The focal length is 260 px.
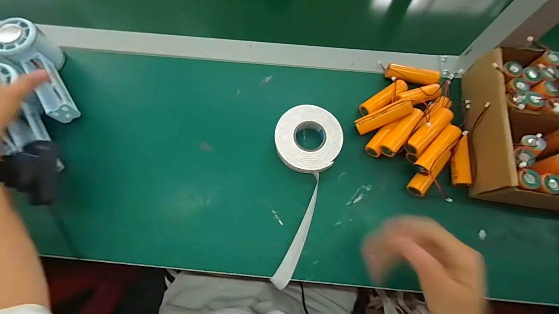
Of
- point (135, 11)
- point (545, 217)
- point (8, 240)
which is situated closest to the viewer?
point (8, 240)

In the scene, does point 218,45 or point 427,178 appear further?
point 218,45

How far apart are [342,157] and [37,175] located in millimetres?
357

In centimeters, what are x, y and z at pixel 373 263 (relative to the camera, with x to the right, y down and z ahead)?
(9.3, 10.5, 25.6)

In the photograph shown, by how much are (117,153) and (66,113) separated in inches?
3.11

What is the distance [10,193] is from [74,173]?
75mm

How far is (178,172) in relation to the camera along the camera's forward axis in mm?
420

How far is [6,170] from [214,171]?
0.240 metres

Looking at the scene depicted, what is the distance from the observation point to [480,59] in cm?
34.9

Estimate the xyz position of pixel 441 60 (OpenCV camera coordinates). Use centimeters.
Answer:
(25.4, -15.2, 40.8)

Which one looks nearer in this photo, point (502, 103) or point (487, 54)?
point (502, 103)

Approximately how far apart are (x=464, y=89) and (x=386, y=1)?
0.385 metres

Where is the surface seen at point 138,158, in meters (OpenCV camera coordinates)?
(-0.216, 0.002, 0.400)

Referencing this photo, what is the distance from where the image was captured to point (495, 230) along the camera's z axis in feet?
1.077

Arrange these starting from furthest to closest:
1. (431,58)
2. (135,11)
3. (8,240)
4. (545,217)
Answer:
1. (135,11)
2. (431,58)
3. (545,217)
4. (8,240)

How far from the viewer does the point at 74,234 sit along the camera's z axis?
0.323m

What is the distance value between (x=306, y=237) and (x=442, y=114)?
0.778 feet

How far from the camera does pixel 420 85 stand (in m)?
0.366

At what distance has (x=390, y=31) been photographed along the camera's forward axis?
657mm

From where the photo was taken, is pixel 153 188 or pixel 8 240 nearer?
pixel 8 240

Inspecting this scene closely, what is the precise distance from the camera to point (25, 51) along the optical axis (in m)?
0.347

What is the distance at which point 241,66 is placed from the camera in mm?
424

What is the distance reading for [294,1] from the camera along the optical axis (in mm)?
1027
